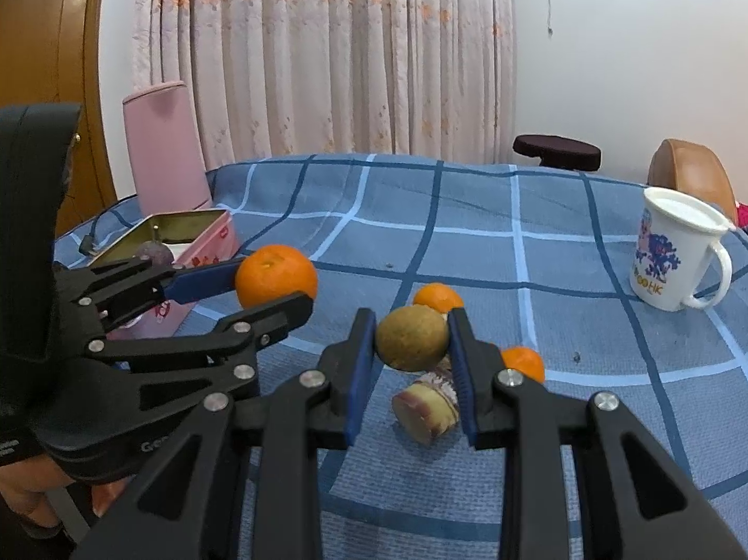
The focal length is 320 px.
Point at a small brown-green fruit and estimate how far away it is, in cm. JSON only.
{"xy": [410, 341], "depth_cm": 10.3}
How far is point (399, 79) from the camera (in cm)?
147.3
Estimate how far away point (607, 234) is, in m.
0.341
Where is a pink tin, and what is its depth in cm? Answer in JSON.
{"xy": [206, 239], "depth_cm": 28.0}
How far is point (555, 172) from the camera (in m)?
0.408
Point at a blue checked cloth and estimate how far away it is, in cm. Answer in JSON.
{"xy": [538, 291], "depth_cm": 26.7}
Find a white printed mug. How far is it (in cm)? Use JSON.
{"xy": [681, 229], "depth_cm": 19.7}
